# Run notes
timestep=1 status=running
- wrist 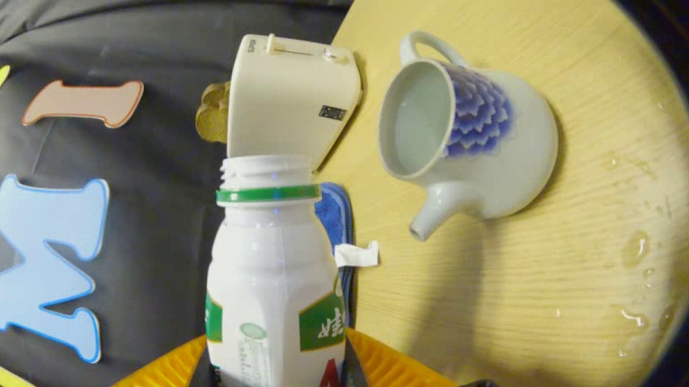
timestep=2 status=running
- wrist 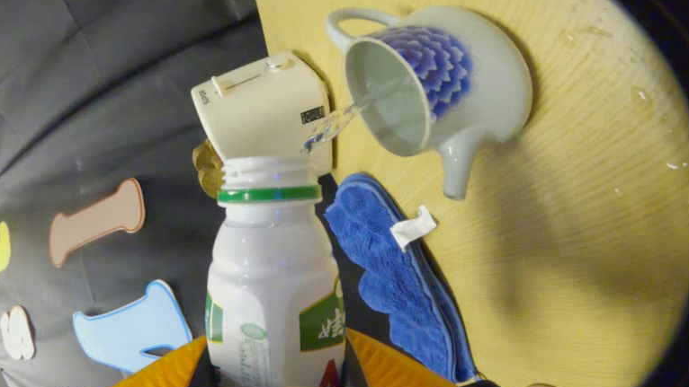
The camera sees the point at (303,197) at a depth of 99 mm.
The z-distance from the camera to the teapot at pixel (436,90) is 101 mm.
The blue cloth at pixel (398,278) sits 319 mm from the camera.
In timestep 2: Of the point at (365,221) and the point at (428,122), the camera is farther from the point at (365,221).
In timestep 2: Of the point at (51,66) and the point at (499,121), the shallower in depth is the point at (499,121).
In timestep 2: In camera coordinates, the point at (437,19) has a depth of 101 mm.
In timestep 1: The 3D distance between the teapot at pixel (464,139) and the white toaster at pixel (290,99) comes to 277 mm.
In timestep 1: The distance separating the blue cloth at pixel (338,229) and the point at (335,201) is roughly 42 mm.
